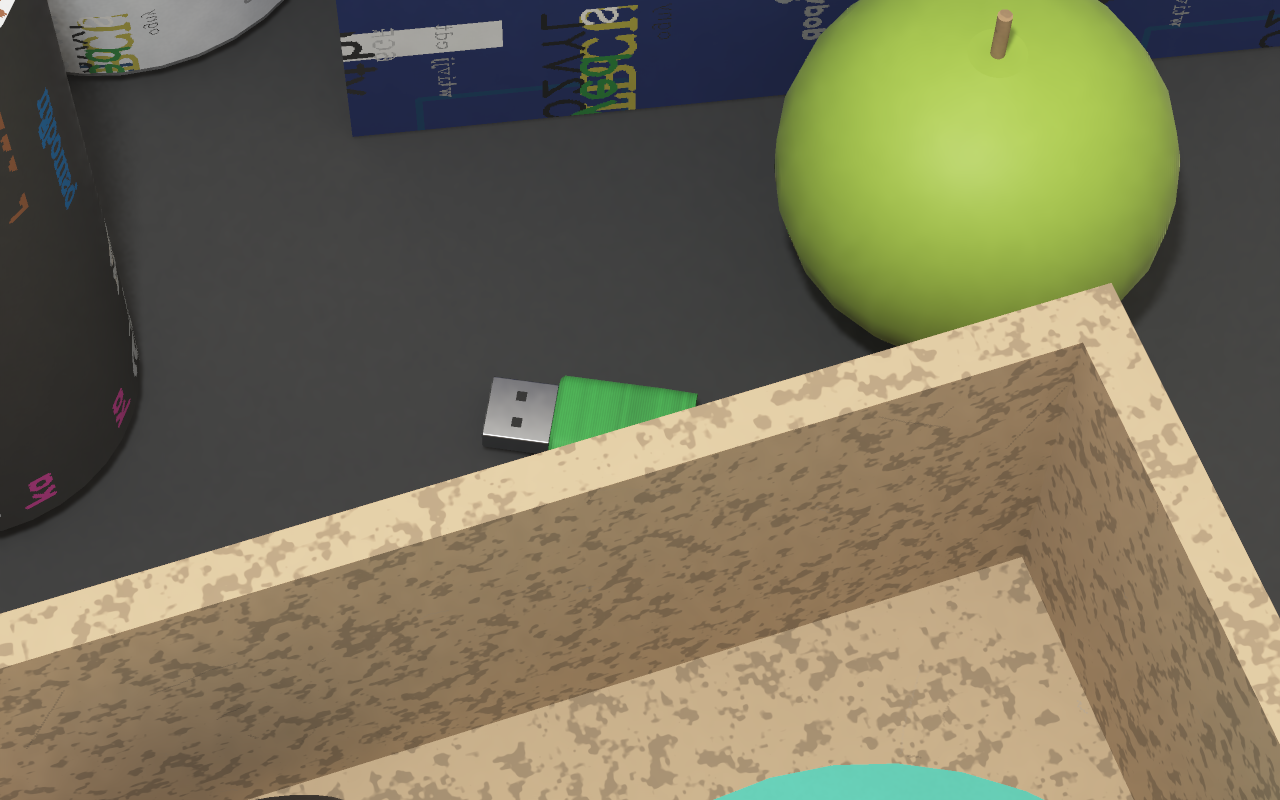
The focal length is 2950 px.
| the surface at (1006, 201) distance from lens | 478 millimeters |
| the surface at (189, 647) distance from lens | 429 millimeters |
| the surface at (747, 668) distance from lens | 495 millimeters |
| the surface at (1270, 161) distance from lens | 551 millimeters |
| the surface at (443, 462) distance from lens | 517 millimeters |
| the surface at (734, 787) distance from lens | 484 millimeters |
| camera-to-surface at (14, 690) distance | 421 millimeters |
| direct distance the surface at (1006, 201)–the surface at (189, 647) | 151 millimeters |
